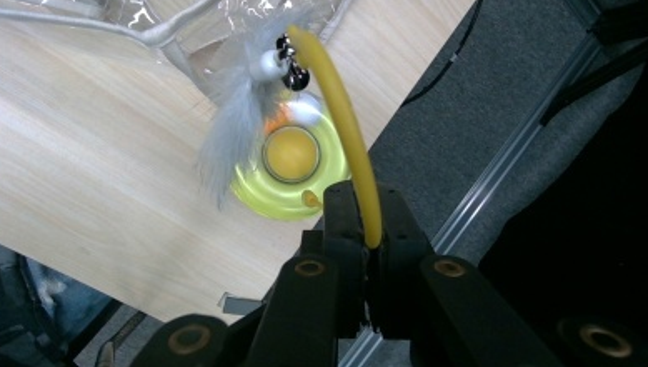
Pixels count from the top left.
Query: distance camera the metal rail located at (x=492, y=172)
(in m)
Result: 1.227 m.
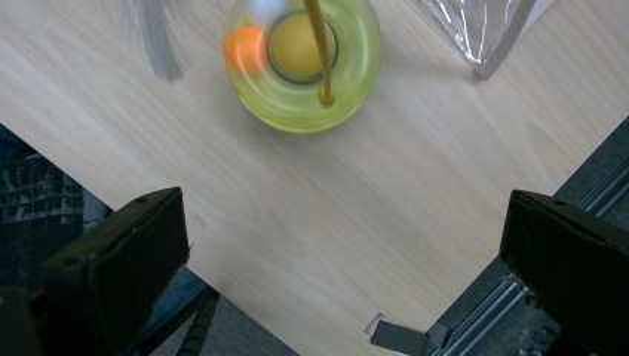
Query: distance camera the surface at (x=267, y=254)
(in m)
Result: 0.239 m.
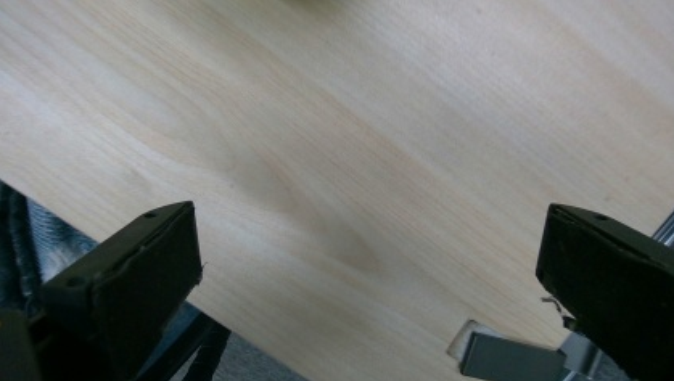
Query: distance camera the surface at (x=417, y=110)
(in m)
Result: 0.145 m.
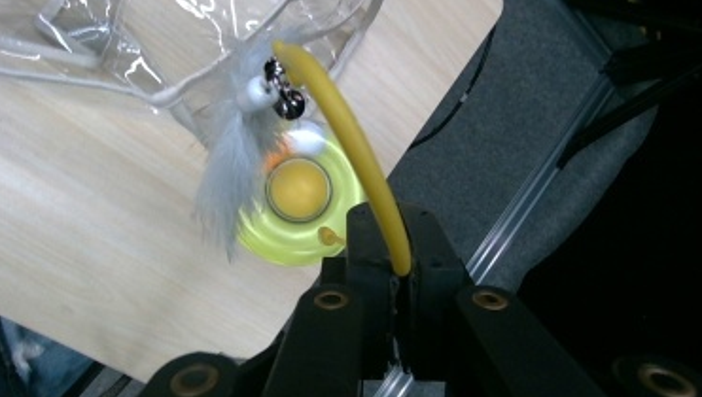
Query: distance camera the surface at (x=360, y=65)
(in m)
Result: 0.461 m.
